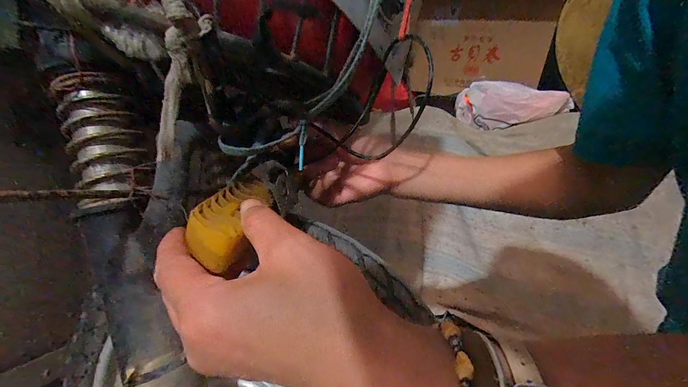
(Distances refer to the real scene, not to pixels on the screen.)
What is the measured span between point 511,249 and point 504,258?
3.1 centimetres

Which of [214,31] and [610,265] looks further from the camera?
[610,265]

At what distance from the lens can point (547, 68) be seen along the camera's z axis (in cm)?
107.5

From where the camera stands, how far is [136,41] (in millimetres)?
177

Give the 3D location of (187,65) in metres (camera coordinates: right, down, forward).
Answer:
(-0.086, -0.070, 0.164)

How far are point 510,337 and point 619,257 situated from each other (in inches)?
12.47

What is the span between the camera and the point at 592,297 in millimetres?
704

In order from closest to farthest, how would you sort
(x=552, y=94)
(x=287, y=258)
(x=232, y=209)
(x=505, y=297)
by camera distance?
(x=287, y=258)
(x=232, y=209)
(x=505, y=297)
(x=552, y=94)

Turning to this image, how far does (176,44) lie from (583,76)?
1363 mm

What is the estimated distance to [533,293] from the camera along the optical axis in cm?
77.1

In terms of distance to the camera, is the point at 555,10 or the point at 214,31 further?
the point at 555,10

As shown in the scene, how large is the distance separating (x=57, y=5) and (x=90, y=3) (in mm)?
22

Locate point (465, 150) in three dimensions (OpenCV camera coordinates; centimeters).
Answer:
(35.9, -12.8, 88.9)

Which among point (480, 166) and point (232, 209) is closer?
point (232, 209)

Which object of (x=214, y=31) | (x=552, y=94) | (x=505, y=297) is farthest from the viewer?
(x=552, y=94)

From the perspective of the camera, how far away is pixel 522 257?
78.3 cm

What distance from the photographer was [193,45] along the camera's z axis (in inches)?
6.16

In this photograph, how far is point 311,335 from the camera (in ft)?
0.386

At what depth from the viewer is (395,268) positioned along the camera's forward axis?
881mm

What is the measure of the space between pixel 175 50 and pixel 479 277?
0.868 metres

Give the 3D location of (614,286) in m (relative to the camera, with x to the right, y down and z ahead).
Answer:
(0.617, 0.212, 0.684)

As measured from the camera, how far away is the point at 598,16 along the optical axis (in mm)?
1101

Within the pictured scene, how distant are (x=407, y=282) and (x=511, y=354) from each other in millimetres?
792
